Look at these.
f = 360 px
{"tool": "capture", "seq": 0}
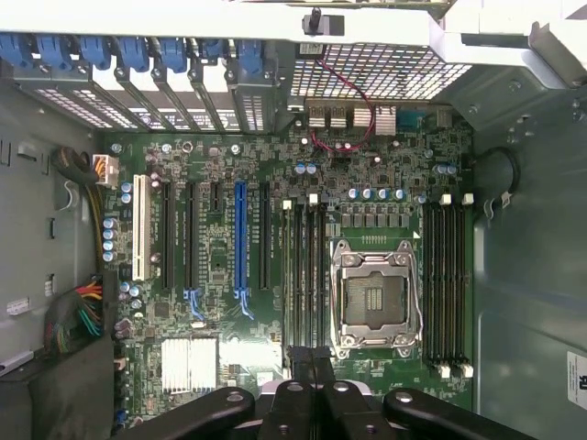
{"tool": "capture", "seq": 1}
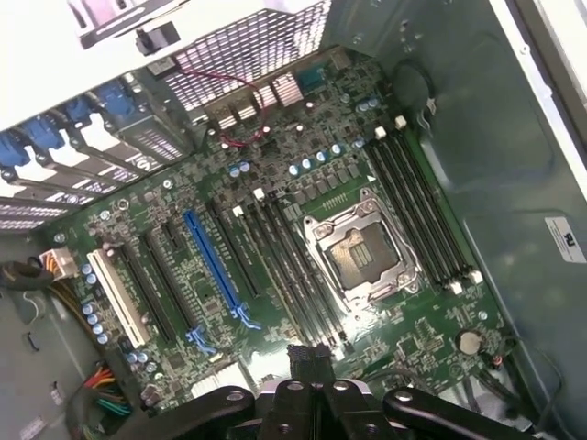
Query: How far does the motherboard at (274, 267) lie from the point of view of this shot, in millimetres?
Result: 315 millimeters
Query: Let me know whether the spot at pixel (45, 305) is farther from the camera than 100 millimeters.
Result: yes
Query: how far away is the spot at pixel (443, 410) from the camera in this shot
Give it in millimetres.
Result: 88 millimeters
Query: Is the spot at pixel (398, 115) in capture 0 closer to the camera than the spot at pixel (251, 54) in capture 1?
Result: no
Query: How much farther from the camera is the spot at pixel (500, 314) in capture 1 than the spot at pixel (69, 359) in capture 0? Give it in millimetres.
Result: 103 millimeters
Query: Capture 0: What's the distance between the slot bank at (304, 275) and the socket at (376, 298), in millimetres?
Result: 67 millimeters
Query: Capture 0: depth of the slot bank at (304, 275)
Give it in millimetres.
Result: 315 millimeters
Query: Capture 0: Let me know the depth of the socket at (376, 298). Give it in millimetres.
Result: 317 millimeters
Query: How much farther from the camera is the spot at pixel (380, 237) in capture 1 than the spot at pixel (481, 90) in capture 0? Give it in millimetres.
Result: 81 millimeters
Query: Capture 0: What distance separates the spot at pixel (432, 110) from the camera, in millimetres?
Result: 302 millimeters
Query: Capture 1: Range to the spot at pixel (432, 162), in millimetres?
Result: 323 millimeters
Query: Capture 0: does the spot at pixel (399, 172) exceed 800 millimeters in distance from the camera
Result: no
